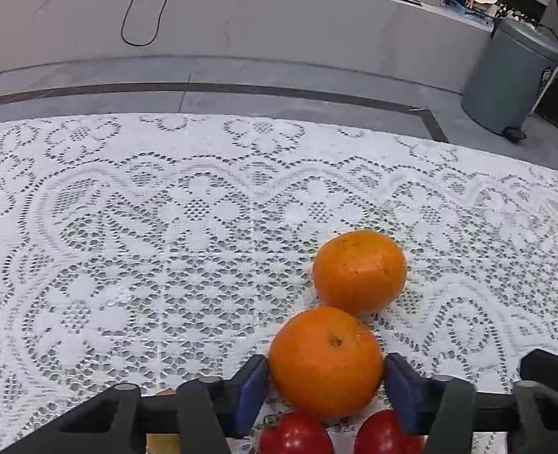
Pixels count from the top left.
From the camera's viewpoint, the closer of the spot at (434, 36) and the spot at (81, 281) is the spot at (81, 281).
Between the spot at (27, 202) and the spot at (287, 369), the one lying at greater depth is the spot at (27, 202).
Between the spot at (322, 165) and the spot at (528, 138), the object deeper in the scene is the spot at (528, 138).
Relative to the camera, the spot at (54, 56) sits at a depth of 114.8 cm.
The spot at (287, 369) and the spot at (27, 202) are 20.2 cm apart.
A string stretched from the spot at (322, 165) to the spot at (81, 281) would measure 17.6 cm.
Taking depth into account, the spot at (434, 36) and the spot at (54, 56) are 136.9 cm apart.
